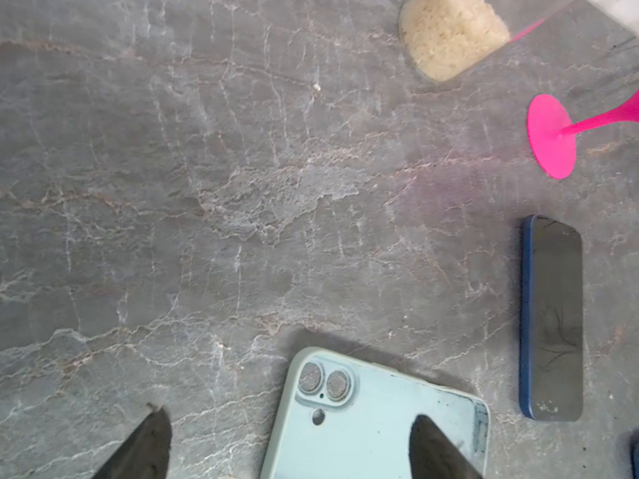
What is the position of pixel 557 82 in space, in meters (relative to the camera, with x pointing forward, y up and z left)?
(0.353, 0.144, -0.230)

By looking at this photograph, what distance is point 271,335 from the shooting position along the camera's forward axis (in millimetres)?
173

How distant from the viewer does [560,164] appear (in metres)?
0.335

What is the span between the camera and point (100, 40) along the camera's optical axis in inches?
5.71

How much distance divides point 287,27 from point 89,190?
0.140 m

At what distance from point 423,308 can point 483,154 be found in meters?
0.132

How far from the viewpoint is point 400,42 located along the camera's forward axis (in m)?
0.247

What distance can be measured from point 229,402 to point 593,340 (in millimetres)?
337

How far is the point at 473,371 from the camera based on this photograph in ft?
0.807

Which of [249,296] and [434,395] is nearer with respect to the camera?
[249,296]

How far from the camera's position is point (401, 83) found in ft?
0.795

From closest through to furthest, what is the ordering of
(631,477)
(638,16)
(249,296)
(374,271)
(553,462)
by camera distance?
(249,296) → (374,271) → (553,462) → (631,477) → (638,16)

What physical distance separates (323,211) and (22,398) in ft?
0.508

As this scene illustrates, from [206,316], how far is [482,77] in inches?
11.00

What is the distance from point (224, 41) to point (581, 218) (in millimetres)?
351

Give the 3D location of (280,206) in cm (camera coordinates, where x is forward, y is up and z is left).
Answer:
(18.3, 1.7, 2.1)

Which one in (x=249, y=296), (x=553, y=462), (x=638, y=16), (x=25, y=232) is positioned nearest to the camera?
(x=25, y=232)

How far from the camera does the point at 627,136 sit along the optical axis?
42.2 cm

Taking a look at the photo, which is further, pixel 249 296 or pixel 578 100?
pixel 578 100

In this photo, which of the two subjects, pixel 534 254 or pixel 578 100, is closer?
pixel 534 254

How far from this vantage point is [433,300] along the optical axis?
0.234 meters

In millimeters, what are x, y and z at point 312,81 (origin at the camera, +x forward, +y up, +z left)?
(204, 88, 5)

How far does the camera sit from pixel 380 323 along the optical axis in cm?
21.0
